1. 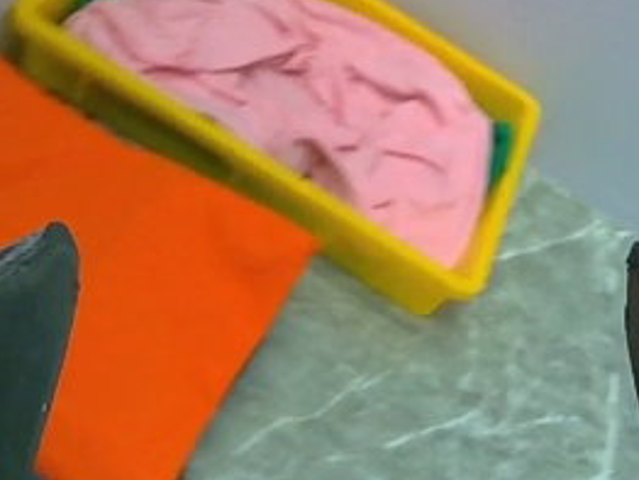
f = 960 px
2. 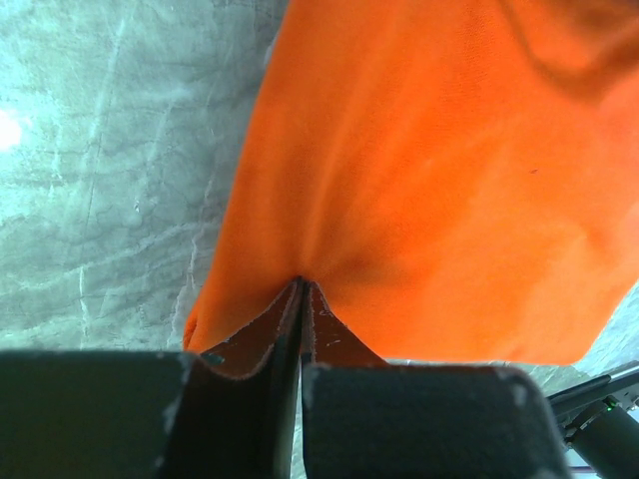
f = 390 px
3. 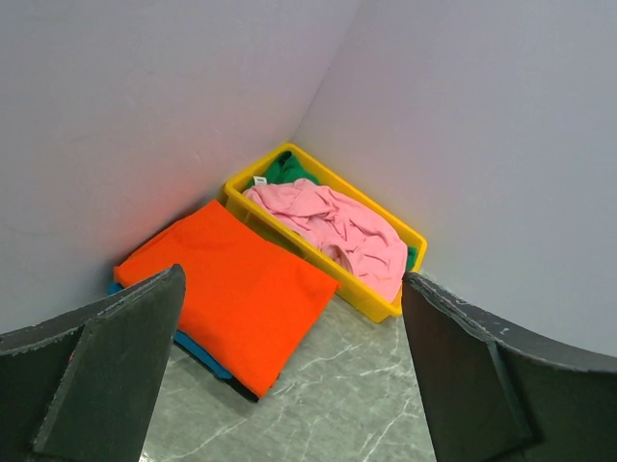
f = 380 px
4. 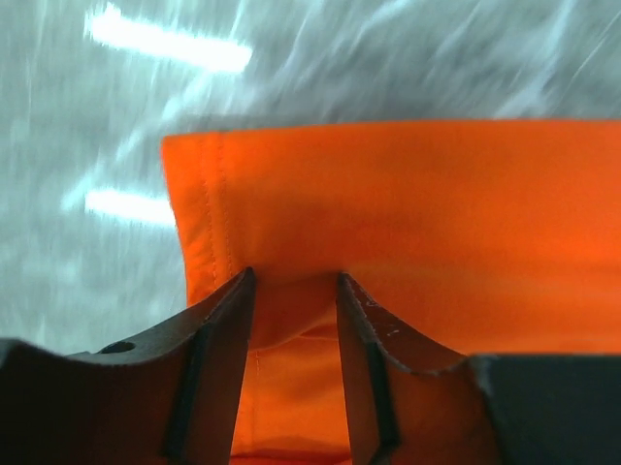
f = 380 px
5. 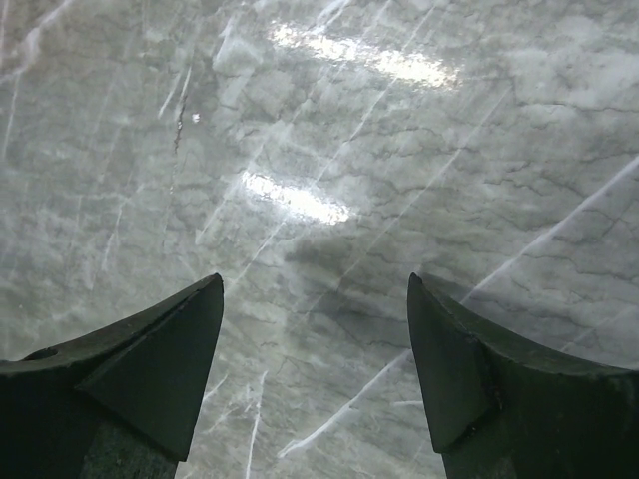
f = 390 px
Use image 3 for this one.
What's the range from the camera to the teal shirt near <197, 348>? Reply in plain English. 0.463m or so.
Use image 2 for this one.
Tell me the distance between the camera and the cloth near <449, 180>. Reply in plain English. It's roughly 0.147m from the lens.
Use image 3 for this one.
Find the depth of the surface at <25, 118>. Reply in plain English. I'd say 0.253m.
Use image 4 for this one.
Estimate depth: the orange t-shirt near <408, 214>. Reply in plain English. It's about 0.140m away.
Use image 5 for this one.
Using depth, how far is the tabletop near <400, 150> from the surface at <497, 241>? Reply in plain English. 0.047m or so.
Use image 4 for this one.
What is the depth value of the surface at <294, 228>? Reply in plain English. I'd estimate 0.141m.
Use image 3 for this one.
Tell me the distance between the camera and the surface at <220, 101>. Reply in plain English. The camera is 0.460m from the surface at <220, 101>.
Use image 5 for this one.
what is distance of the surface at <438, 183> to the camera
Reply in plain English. Roughly 0.140m.
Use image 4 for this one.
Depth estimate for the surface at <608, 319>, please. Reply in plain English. The camera is 0.156m from the surface at <608, 319>.
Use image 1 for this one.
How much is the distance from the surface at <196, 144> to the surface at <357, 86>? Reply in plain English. My estimate is 0.182m.
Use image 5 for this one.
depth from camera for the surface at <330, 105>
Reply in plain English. About 0.152m from the camera.
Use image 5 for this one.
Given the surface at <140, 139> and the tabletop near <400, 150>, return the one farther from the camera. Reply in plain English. Probably the surface at <140, 139>.
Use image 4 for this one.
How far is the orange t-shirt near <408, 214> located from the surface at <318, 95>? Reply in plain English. 0.053m
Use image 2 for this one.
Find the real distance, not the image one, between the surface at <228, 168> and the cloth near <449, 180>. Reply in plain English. About 0.082m.
